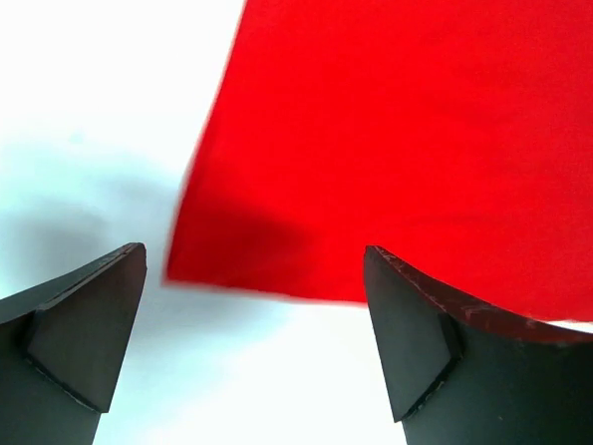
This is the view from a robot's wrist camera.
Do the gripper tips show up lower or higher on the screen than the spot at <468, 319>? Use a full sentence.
The gripper tips are higher in the frame.
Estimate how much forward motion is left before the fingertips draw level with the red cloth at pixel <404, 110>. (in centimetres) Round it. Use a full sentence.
Along the tool axis, the red cloth at pixel <404, 110> sits beyond the tool tip by 10 cm.
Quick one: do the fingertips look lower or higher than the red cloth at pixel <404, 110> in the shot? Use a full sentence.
The fingertips are lower in the shot.
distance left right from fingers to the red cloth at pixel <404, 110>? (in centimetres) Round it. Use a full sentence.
In the left-right direction, the red cloth at pixel <404, 110> is displaced from the claw by 8 cm to the right.
